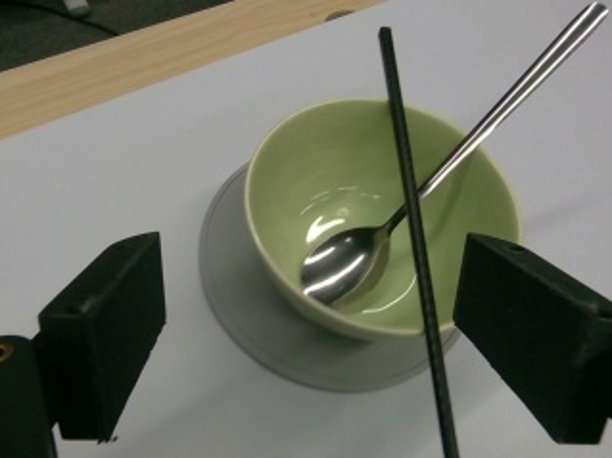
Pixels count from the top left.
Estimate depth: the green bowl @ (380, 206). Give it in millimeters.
Close to 246 millimeters.
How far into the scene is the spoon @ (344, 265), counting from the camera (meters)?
It's roughly 0.21 meters from the lens.
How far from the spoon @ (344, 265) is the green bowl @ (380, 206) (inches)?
Straight line: 2 inches.
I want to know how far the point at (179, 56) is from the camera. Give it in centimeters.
Approximately 35 centimeters.
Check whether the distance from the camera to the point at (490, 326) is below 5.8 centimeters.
no
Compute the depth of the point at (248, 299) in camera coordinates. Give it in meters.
Approximately 0.22 meters.
